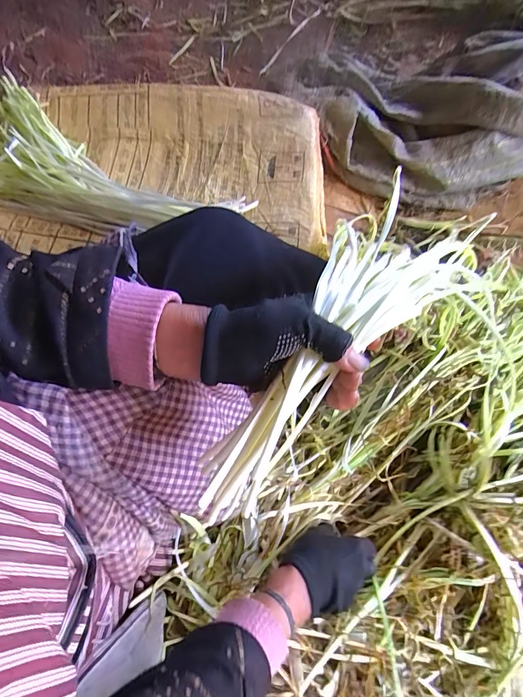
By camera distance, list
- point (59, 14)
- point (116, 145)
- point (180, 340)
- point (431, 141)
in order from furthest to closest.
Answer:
1. point (59, 14)
2. point (431, 141)
3. point (116, 145)
4. point (180, 340)

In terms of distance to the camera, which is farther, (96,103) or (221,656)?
(96,103)

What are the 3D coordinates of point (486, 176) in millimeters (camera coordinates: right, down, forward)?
(450, -344, 758)

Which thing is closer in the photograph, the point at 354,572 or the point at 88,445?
the point at 88,445

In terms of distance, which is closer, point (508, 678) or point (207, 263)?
point (207, 263)

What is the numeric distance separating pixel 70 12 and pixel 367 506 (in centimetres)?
125.9

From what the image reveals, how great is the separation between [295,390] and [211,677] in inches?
9.18

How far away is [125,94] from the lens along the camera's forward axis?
628 millimetres

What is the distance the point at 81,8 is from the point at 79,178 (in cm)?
67.6

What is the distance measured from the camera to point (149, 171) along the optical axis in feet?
1.957

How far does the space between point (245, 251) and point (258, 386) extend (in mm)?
155

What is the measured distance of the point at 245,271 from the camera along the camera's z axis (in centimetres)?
40.5

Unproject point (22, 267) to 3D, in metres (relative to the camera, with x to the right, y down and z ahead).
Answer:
(-0.180, -0.061, 0.288)

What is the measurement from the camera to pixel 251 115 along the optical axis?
23.84 inches

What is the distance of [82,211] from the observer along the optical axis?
0.544 meters

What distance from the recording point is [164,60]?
34.29 inches

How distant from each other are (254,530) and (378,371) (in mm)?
298

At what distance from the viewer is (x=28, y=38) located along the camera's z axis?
895 mm

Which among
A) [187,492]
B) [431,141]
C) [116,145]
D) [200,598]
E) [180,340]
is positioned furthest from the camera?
[431,141]

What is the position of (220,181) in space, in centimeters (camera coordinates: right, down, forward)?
(-6.2, -25.3, 57.9)

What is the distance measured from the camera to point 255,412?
0.937 feet

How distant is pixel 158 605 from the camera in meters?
0.412

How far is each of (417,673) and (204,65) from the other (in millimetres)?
1195
